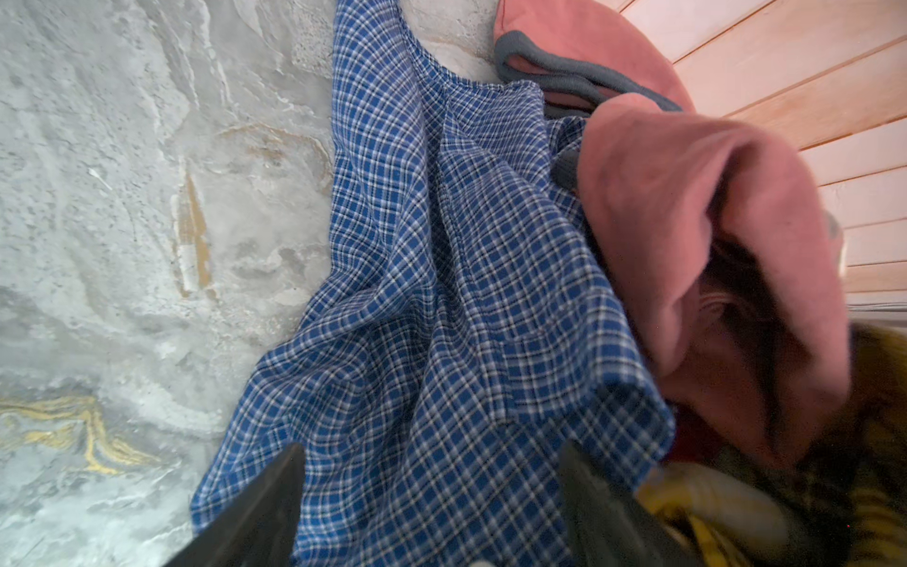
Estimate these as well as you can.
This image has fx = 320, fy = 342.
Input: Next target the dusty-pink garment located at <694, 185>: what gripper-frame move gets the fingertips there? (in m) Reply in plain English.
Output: 0.071 m to the right, 0.070 m up and 0.024 m forward in the gripper frame.
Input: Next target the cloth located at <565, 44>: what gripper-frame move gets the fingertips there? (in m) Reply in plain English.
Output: 0.090 m to the right, 0.123 m up and 0.191 m forward in the gripper frame.
